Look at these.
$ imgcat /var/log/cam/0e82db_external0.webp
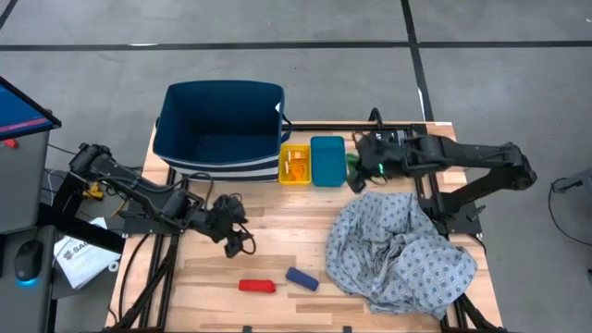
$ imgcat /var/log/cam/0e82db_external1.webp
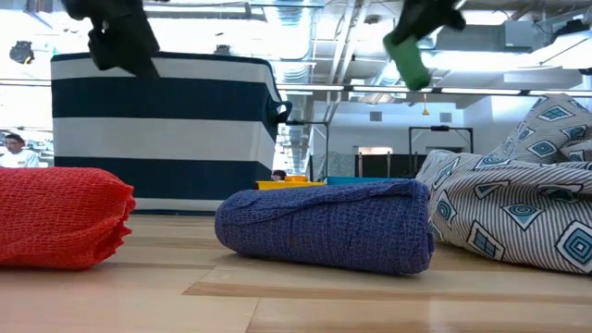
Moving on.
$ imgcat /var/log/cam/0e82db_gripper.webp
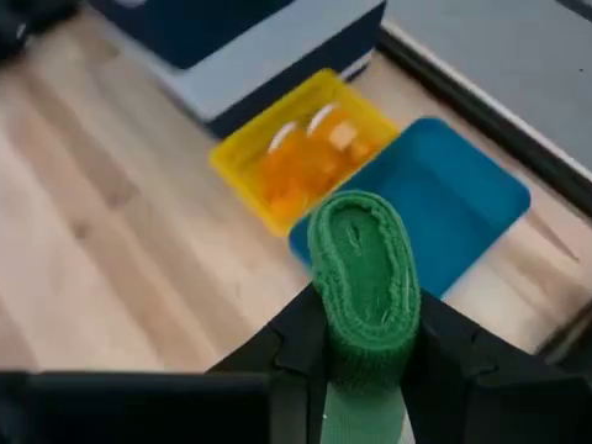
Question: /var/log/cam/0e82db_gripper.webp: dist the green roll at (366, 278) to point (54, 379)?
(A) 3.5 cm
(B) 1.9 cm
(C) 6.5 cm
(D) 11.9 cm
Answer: (C) 6.5 cm

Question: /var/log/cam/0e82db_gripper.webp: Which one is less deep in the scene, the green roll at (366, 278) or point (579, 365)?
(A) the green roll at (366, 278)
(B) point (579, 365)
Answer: (A) the green roll at (366, 278)

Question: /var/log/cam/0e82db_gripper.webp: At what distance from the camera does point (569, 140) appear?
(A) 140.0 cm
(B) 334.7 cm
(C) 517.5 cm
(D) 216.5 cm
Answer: (A) 140.0 cm

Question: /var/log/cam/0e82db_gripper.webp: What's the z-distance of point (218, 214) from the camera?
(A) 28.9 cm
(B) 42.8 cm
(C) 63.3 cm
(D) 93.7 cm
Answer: (B) 42.8 cm

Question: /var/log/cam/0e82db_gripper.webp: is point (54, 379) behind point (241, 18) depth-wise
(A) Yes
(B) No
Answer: (B) No

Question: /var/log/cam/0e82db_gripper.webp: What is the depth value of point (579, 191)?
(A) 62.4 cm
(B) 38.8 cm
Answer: (B) 38.8 cm

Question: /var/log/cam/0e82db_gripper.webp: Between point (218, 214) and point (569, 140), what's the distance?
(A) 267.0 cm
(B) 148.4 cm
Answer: (B) 148.4 cm

